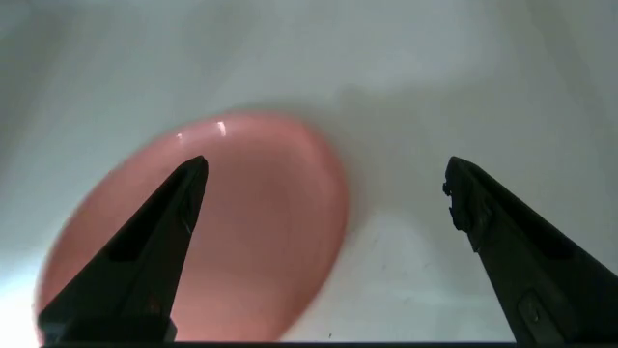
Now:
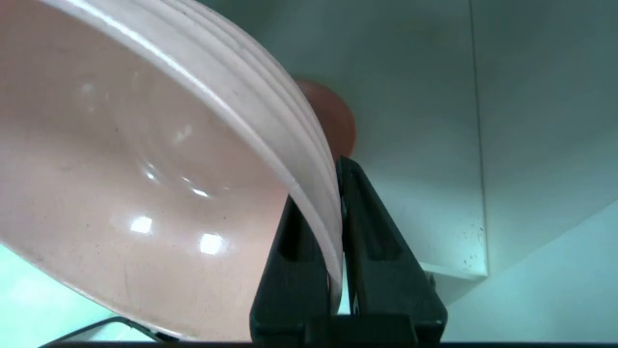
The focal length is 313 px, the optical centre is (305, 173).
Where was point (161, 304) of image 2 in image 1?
out of view
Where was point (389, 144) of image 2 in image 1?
[418, 227]
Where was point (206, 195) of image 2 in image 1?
out of view
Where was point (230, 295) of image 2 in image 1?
out of view
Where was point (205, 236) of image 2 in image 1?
out of view
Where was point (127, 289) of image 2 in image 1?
out of view
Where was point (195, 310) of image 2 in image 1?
out of view
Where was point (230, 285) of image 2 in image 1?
out of view
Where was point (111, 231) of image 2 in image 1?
out of view
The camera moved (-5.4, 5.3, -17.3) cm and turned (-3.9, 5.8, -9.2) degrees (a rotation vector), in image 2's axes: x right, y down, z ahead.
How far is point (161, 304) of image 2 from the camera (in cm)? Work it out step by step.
In image 1: out of view, so can't triangulate
Depth by eye: about 15.6 cm
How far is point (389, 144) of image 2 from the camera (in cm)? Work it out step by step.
In image 1: (418, 227)
Lens distortion: small
Without the rotation = (418, 227) rotated by (3.9, -5.8, 9.2) degrees = (375, 218)
Disparity in y = 218 - 144 = 74 px
Pixels from centre = 218 - 173 = 45 px
Depth = (focal length * move down - pixels from centre * move ahead) / disparity = (313 * 5.3 - 45 * (-17.3)) / 74 = (1658.9 - (-778.5)) / 74 = 2437.4 / 74 = 32.9 cm
